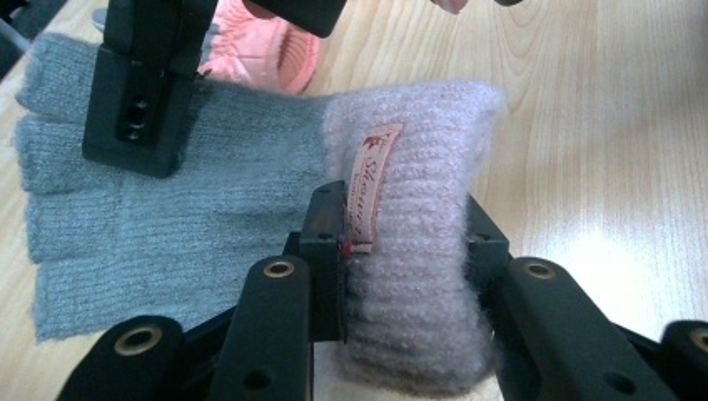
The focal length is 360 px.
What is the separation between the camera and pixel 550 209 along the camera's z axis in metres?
0.198

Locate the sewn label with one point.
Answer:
(373,182)

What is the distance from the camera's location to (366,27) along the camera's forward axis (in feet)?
0.946

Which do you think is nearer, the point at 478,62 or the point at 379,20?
the point at 478,62

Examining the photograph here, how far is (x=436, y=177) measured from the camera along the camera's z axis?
84 millimetres

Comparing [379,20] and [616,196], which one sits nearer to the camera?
[616,196]

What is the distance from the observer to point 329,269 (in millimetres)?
75

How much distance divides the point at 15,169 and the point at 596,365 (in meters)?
0.411

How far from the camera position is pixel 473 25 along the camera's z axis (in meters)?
0.266

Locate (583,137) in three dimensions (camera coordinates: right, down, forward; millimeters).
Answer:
(134, -37, 211)

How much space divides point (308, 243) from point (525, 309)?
4.2cm

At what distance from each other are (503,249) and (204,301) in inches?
3.59

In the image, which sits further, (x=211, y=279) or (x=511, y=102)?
(x=511, y=102)

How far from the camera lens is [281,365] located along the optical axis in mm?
49

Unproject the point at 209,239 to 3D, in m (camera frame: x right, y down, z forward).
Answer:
(-0.047, 0.013, 0.118)

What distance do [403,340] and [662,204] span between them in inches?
7.39

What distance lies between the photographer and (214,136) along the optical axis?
135 mm

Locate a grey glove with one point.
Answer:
(182, 208)

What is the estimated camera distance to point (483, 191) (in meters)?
0.210
